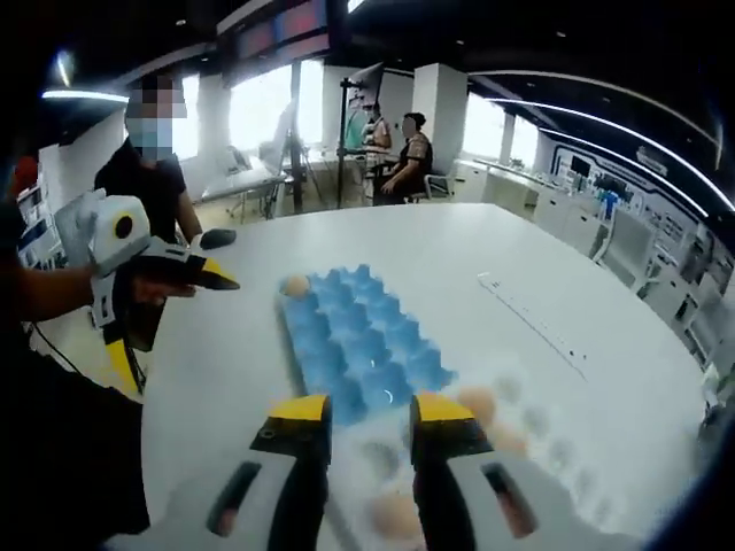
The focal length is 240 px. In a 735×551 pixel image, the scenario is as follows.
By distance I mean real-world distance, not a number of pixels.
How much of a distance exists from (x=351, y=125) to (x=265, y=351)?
1.870 m

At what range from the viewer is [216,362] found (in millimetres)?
248

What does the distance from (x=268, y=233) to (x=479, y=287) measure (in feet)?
1.654

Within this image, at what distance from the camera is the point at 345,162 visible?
74.81 inches

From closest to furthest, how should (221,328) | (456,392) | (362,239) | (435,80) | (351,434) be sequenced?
1. (351,434)
2. (456,392)
3. (221,328)
4. (362,239)
5. (435,80)

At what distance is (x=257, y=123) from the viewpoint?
3183mm

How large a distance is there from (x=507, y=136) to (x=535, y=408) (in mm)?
6960

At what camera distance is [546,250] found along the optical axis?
60.4cm

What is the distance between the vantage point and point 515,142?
482.8 cm

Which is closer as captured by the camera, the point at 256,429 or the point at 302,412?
the point at 302,412

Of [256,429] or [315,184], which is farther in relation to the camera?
[315,184]

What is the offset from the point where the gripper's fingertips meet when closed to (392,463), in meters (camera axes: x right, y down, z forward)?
(0.006, 0.086, 0.024)

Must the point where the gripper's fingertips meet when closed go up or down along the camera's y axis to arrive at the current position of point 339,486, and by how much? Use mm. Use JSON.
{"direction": "down", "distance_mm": 98}

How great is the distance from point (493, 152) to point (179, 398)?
21.949ft

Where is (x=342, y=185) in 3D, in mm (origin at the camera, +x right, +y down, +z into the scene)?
(-247, -874, 2015)

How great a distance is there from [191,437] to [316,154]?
274.3cm

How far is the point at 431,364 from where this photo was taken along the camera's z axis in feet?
0.806

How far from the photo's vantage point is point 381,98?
377.2cm

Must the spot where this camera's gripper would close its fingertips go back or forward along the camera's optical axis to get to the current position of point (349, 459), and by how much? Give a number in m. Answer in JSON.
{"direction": "forward", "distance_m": 0.025}

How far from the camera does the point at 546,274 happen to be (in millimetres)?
479

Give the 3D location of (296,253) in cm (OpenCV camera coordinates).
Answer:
(-15.3, -6.4, 48.4)

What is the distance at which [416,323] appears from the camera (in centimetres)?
28.4

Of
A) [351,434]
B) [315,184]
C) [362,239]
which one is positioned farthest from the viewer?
[315,184]

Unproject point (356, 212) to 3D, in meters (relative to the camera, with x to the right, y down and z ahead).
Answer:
(-0.042, -0.214, 0.709)

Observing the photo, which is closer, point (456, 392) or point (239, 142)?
point (456, 392)

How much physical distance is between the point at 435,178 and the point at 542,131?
6154 mm

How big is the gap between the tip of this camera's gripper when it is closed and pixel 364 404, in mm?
92
